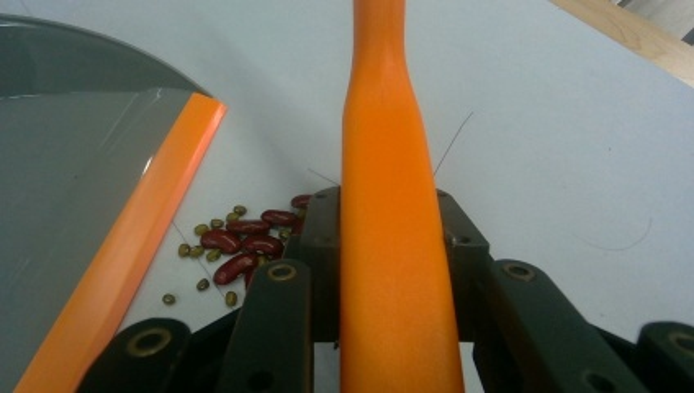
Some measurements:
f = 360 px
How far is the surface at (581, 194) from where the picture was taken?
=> 17.6 centimeters
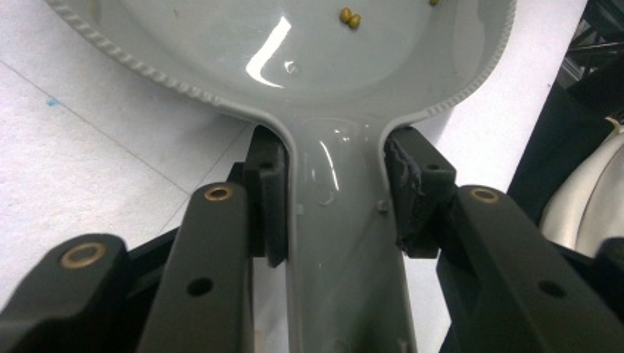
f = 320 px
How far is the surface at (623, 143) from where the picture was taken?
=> 27.4 centimeters
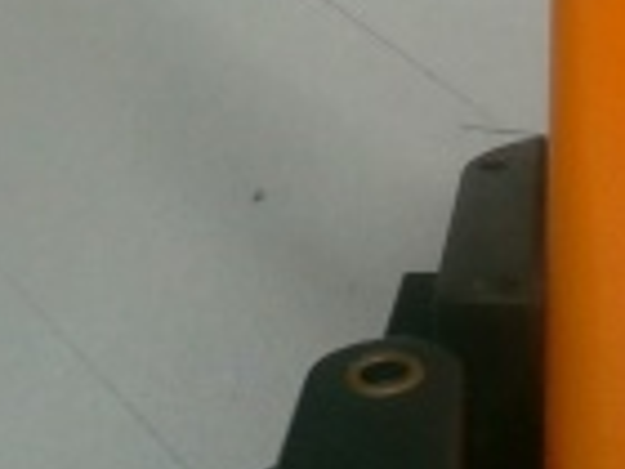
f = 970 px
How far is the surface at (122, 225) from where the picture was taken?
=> 21.1 centimeters
